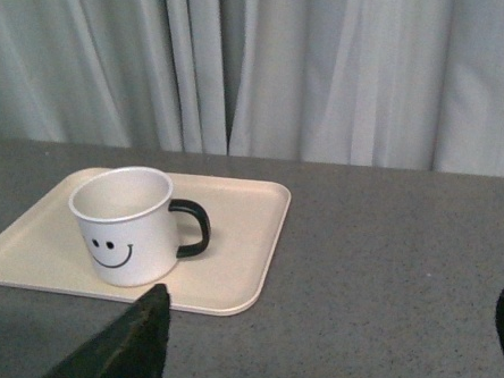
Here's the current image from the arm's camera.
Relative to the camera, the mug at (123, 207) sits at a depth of 47.8 cm.
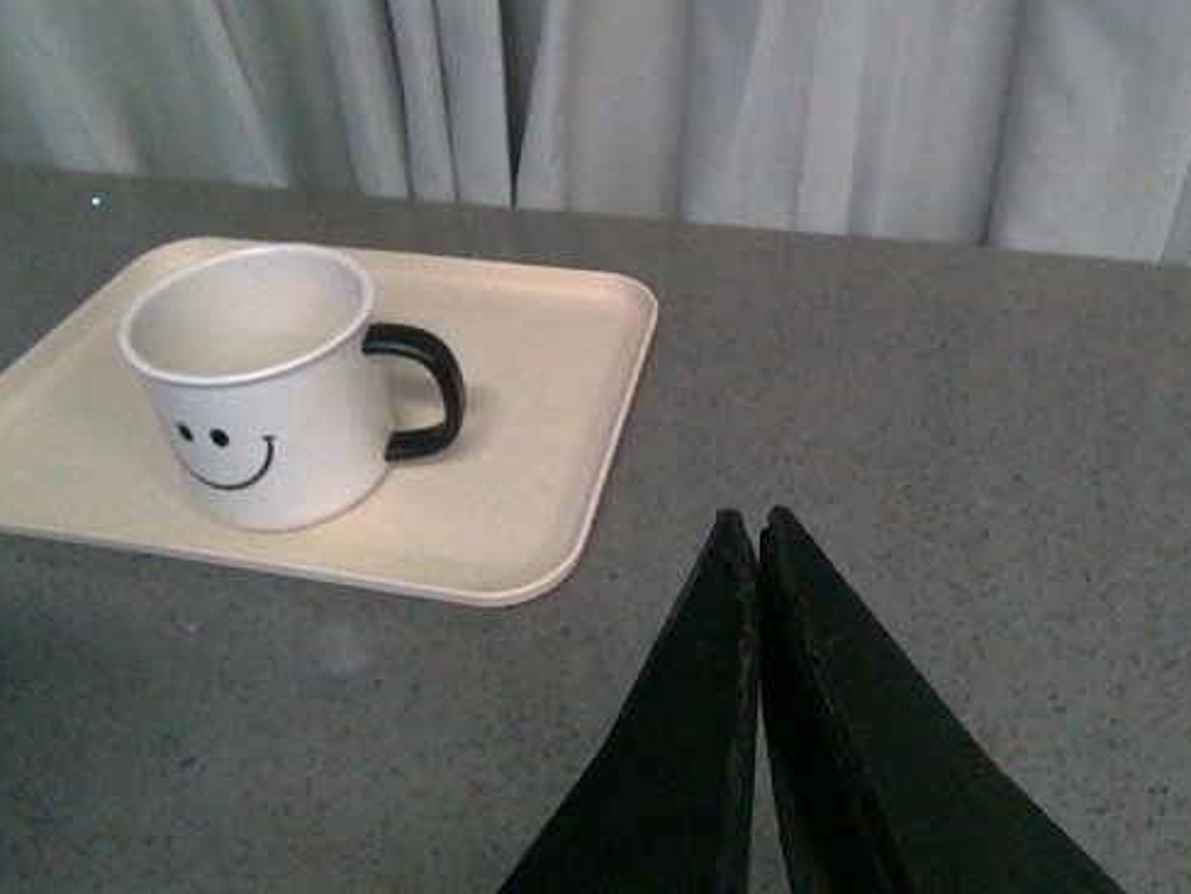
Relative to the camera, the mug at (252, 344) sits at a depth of 42.8 cm.
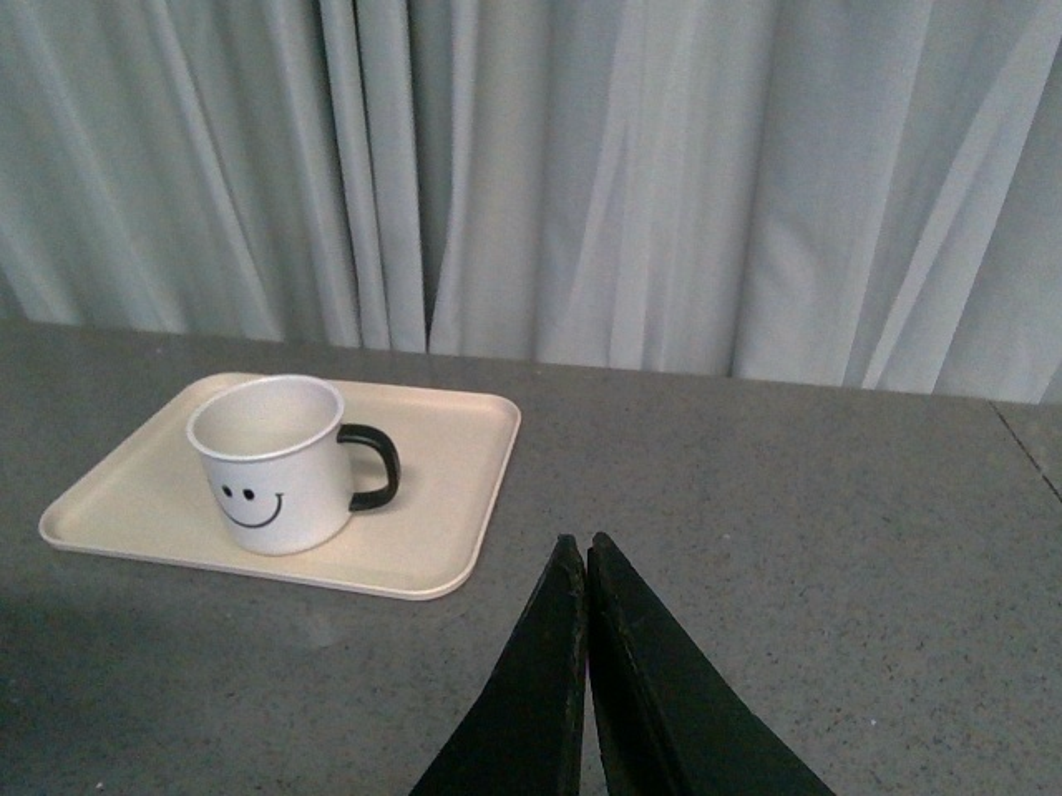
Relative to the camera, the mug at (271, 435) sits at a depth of 46.7 cm.
